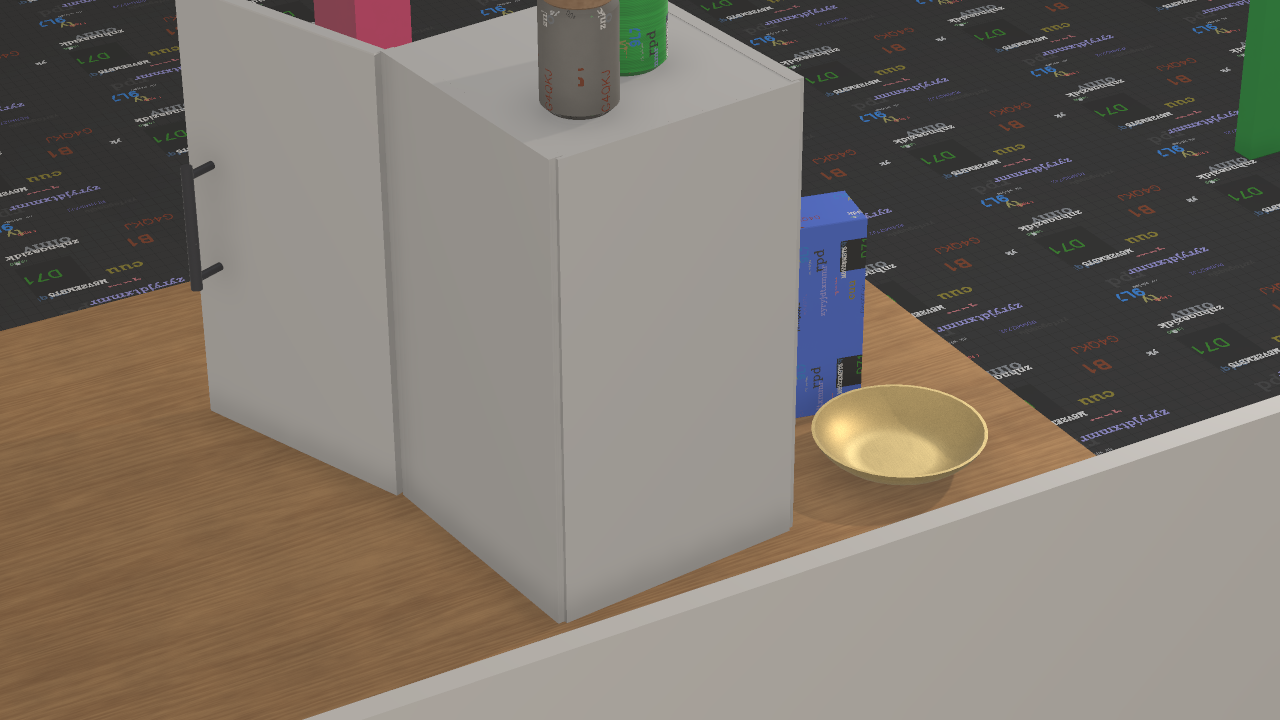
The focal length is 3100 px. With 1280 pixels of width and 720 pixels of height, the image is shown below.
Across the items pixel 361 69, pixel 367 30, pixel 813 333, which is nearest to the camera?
pixel 361 69

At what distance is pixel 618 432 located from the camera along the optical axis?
2.53 m

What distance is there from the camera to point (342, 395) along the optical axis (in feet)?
9.00

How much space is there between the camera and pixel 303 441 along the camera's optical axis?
9.207ft

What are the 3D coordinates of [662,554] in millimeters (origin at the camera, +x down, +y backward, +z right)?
(165, -2622, 19)

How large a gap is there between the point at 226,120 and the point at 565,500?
0.47 metres

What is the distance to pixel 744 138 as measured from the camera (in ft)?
8.12

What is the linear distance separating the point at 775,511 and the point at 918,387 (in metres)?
0.24

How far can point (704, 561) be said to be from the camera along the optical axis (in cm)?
265.7

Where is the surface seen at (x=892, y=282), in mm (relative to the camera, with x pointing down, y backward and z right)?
(-119, -4755, 387)

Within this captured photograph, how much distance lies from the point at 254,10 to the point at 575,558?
53.5 centimetres

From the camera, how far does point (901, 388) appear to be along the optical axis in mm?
2855

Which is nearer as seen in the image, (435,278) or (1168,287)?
(435,278)

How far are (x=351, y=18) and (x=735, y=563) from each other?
196.2 centimetres

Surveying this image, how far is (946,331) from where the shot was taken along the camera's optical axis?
462.5 centimetres

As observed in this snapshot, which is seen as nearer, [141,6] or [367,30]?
[367,30]

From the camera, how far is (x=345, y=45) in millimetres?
2551
